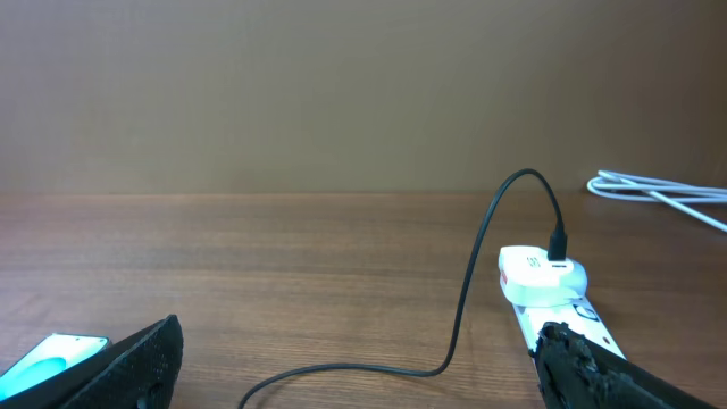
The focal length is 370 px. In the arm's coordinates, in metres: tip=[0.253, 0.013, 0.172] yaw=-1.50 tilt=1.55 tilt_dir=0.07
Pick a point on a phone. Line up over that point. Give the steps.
Phone: pixel (61, 350)
Where the gripper would land: below the image
Gap right in the image ~ -0.281 m
Gap up in the image ~ 0.170 m
Image right, in the arm's axes = (cos(yaw), sin(yaw)) = (cos(-1.50), sin(-1.50)) = (0.071, -0.997)
Image up, in the arm's axes = (-sin(yaw), cos(yaw)) = (0.997, 0.071)
Move = gap right * image right + gap up * image up = -0.281 * (0.071, -0.997) + 0.170 * (0.997, 0.071) = (0.150, 0.292) m
Goal = tip + move = (0.253, 0.013) + (0.150, 0.292) = (0.403, 0.305) m
Length of the move = sqrt(0.150**2 + 0.292**2) = 0.328 m
Lined up before the move (within 0.02 m)? 0.328 >= 0.02, so no
